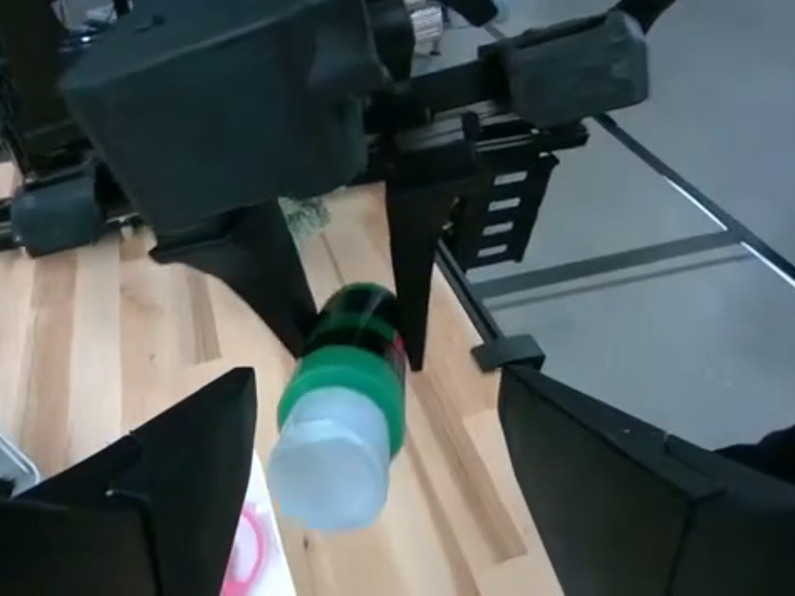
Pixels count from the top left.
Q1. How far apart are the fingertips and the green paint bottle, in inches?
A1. 0.8 inches

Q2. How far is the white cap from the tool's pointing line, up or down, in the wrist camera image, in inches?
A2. 0.7 inches down

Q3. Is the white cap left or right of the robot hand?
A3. left

